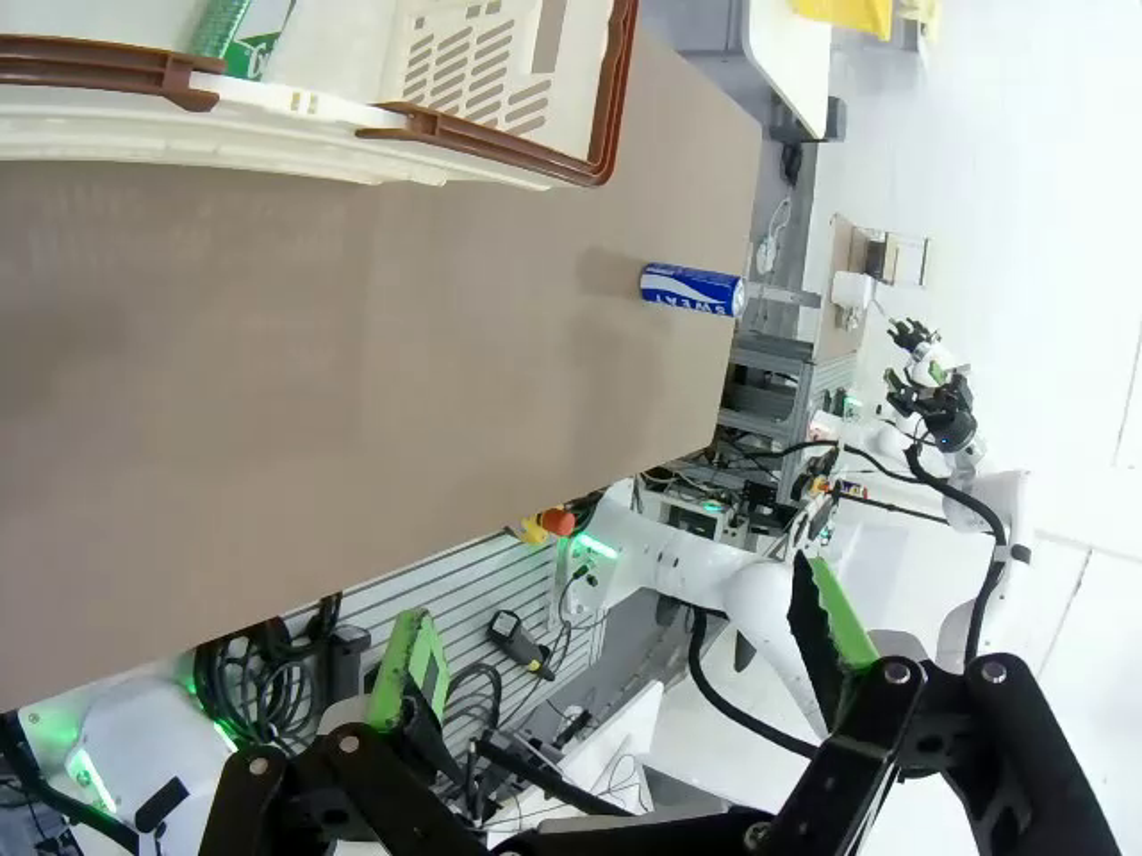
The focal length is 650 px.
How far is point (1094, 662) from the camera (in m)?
3.538
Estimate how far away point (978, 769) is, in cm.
8.6
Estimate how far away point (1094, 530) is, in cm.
350.8
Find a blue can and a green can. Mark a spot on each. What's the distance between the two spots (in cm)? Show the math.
Blue can: at (691, 291), depth ≈ 78.3 cm
Green can: at (223, 27), depth ≈ 26.8 cm
Offset in the image plane ≈ 34.2 cm
Depth offset = 78.3 - 26.8 = 51.5 cm
Straight-line distance = sqrt(offset in the image plane^2 + depth offset^2) = sqrt(34.2^2 + 51.5^2) = 61.8 cm
